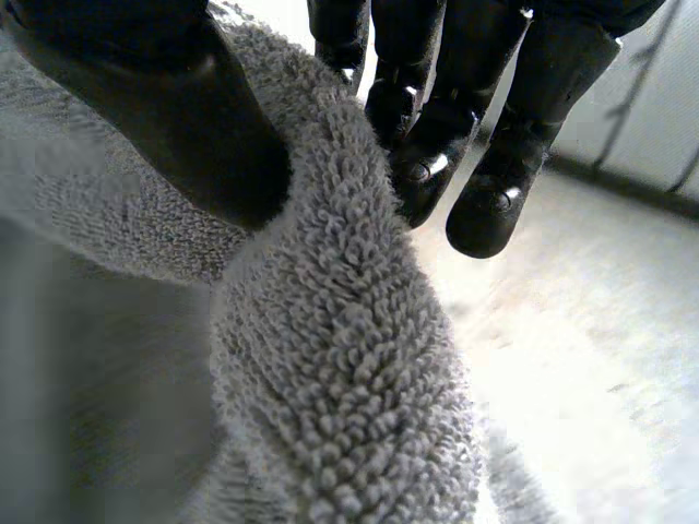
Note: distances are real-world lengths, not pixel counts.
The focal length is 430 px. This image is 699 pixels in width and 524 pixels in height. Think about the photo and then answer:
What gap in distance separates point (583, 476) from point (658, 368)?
278mm

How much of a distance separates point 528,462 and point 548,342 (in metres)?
0.24

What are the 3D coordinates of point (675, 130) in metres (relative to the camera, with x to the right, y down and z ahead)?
(0.807, -0.313, 1.042)

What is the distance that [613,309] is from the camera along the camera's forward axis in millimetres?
845

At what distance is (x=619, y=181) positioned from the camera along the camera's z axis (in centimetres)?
120.5

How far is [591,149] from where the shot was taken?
115.6 centimetres

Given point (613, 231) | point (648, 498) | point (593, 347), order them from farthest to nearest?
point (613, 231) → point (593, 347) → point (648, 498)

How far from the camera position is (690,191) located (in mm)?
1099

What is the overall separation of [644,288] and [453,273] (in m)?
0.40

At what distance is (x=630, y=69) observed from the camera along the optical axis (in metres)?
1.01

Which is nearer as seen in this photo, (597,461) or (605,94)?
(597,461)

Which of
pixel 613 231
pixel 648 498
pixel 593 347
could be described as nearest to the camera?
pixel 648 498

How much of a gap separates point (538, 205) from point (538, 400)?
58.0 cm

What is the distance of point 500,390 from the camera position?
2.312ft

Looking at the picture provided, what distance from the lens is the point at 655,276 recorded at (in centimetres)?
92.2

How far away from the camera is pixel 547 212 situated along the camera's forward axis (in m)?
1.08

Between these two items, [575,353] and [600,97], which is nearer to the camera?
[575,353]

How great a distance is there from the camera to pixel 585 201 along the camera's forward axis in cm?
112.9

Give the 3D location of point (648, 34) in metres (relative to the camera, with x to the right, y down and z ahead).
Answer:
(0.677, -0.502, 0.955)

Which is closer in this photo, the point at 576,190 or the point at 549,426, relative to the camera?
the point at 549,426

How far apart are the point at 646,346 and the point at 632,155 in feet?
1.92

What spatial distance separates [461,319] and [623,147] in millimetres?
718

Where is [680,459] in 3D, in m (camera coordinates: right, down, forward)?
(0.494, 0.296, 0.628)
